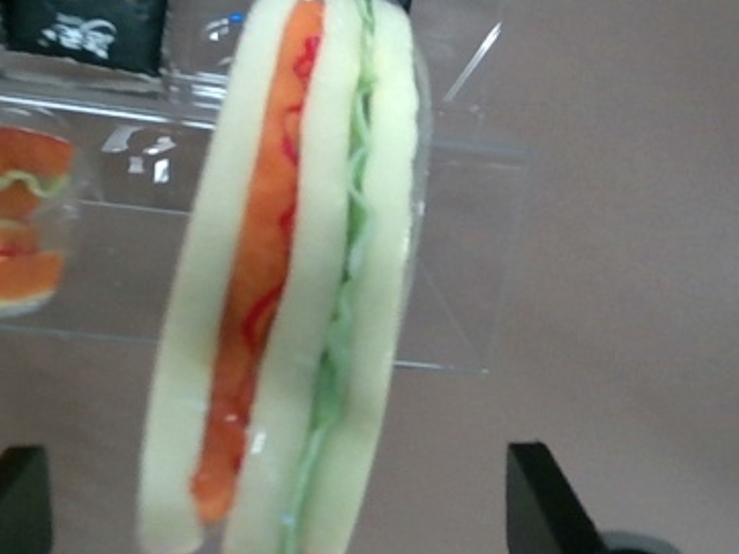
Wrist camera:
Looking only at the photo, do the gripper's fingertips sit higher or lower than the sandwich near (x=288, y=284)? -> The gripper's fingertips are lower in the photo.
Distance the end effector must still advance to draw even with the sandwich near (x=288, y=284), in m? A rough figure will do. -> 0.03 meters or so.
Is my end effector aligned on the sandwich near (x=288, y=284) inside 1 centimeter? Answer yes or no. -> no
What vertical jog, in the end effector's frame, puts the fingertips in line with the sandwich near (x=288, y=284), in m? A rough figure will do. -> It's 0.03 meters up.
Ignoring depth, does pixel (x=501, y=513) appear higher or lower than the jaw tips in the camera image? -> Pixel (x=501, y=513) is lower in the camera image.
